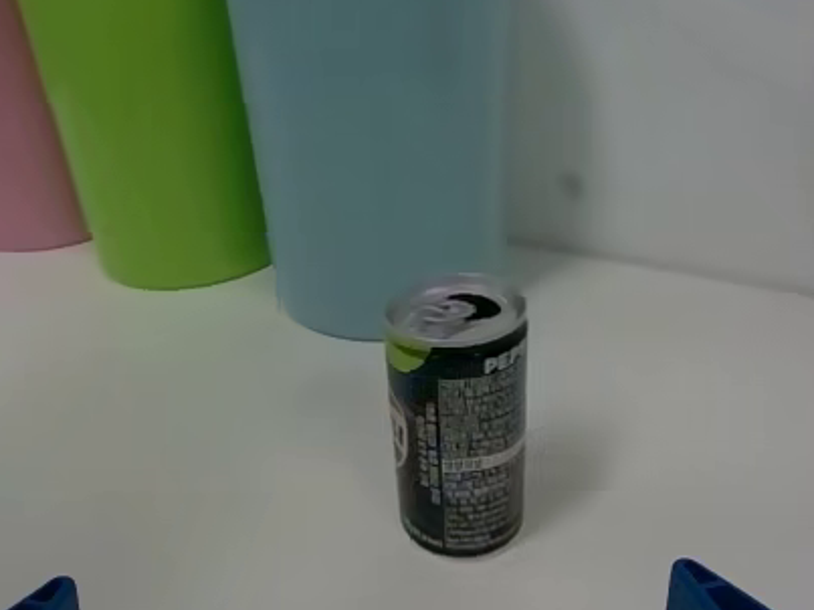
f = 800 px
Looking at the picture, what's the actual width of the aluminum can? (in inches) 2.0 inches
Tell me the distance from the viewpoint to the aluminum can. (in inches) 11.1 inches
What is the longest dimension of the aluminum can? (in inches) 4.3 inches
